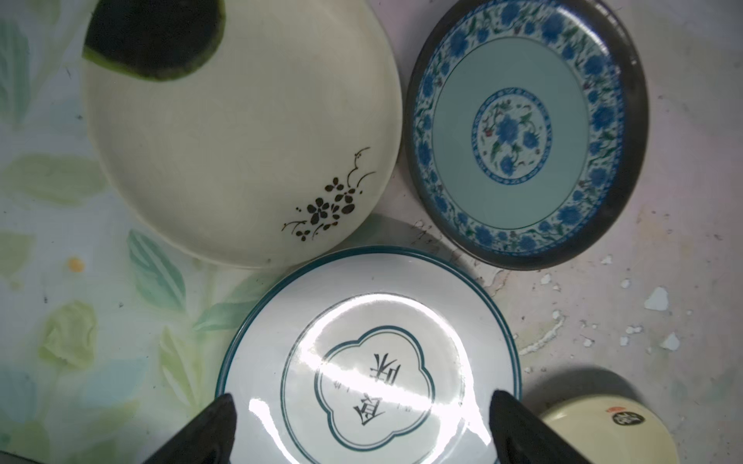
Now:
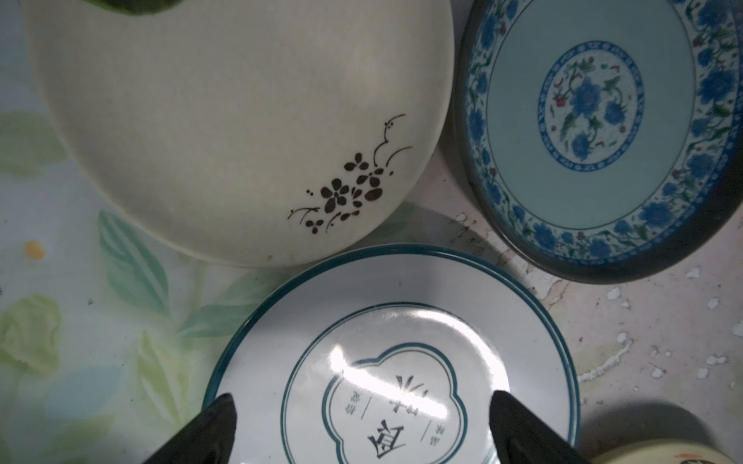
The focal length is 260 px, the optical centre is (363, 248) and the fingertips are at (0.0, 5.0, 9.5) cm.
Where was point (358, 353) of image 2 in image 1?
[342, 336]
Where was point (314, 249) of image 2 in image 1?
[303, 253]
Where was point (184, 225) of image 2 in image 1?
[200, 238]
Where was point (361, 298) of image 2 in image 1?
[342, 290]
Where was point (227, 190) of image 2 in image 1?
[233, 210]
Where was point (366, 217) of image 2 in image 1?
[343, 226]
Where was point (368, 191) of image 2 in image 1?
[344, 206]
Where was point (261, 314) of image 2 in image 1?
[262, 307]
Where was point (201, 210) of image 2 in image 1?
[213, 226]
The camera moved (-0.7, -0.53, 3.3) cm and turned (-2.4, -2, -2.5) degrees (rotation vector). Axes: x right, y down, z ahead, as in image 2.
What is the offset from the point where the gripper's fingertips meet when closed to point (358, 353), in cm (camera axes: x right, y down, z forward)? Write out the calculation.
In image 1: (342, 336)
Lens distortion: small
With the camera's turn undone = (342, 336) rotated by (2.4, 2, 2.5) degrees = (348, 323)
Parallax in y = 323 - 353 = -30 px
Pixels from centre = 323 - 248 = 75 px
Depth = (focal length × move down - pixels from centre × move ahead) / parallax = (260 × (-0.53) - 75 × 3.3) / (-30) = (-137.8 - 247.5) / (-30) = -385.3 / (-30) = 12.8 cm
Right of the camera ≈ -0.2 cm
Down from the camera ≈ 4.9 cm
Offset = (right, down, depth) - fingertips = (-0.2, 4.9, 12.8) - (0.0, 5.0, 9.5) = (-0.2, -0.1, 3.3) cm
Between the fingers? no
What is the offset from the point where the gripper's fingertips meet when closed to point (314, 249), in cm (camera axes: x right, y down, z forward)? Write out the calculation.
In image 1: (303, 253)
Lens distortion: small
With the camera's turn undone = (303, 253) rotated by (2.4, 2, 2.5) degrees = (313, 240)
Parallax in y = 240 - 249 = -9 px, too small to triangulate
Estimated depth ≈ 11.3 cm
Right of the camera = (x - centre x) × depth / focal length = (314 - 363) × 11.3 / 260 = -2.1 cm
Down from the camera = (y - centre y) × depth / focal length = (249 - 248) × 11.3 / 260 = 0.0 cm
Offset = (right, down, depth) - fingertips = (-2.1, 0.0, 11.3) - (0.0, 5.0, 9.5) = (-2.1, -5.0, 1.8) cm
Between the fingers? no
